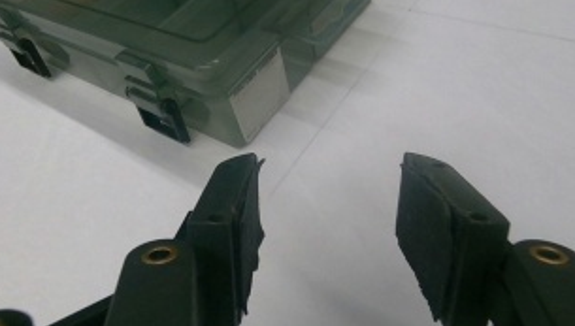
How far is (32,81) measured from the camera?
0.821ft

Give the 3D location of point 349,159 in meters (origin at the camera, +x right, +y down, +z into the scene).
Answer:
(0.026, -0.001, 0.172)

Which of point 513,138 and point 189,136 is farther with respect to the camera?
point 189,136

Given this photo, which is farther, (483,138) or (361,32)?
(361,32)

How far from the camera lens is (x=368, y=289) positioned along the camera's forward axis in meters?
0.137

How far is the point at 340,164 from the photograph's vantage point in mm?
171

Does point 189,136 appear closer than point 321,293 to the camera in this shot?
No

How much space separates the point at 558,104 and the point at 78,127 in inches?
9.00

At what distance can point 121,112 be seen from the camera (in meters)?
0.218

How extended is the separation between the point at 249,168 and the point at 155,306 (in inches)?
1.70

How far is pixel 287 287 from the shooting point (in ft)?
0.468

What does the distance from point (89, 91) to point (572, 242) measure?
239 millimetres

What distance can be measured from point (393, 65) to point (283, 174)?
81mm

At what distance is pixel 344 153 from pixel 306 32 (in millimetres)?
54

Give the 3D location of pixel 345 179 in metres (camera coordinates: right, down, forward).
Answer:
(0.024, 0.007, 0.166)

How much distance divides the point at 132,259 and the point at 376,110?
0.140 meters

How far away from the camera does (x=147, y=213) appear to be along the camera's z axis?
6.84 inches

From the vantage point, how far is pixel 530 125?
0.167 m

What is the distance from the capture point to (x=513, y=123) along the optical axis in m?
0.169

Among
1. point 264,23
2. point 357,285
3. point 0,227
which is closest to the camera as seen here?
point 357,285

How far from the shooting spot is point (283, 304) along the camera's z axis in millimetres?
140

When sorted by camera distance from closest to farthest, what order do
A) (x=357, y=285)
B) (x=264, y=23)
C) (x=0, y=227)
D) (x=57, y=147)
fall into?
(x=357, y=285) → (x=264, y=23) → (x=0, y=227) → (x=57, y=147)

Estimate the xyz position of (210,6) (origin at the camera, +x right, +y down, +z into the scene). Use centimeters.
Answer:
(-3.5, -7.2, 19.2)
